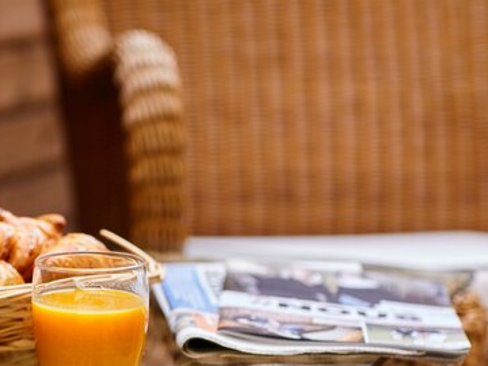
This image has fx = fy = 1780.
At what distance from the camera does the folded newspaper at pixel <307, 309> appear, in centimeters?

140

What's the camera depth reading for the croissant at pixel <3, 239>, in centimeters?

136

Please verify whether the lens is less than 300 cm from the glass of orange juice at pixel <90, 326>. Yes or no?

yes

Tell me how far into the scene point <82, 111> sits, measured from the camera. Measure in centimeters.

199

